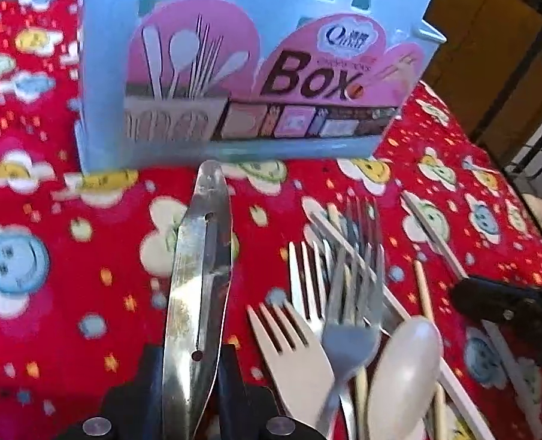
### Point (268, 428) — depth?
7.5 cm

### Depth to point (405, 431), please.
11.8 cm

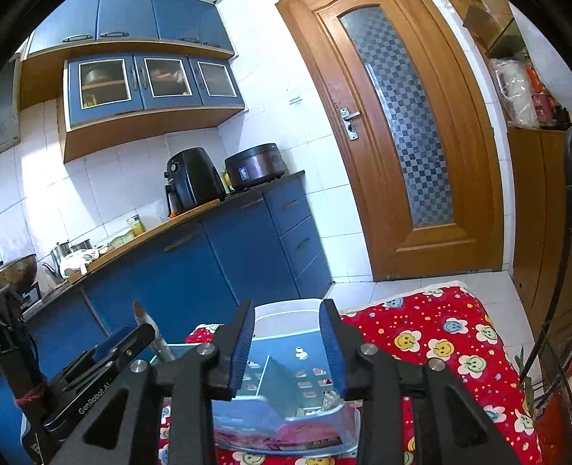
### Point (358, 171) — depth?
118.7 cm

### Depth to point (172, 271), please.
66.2 cm

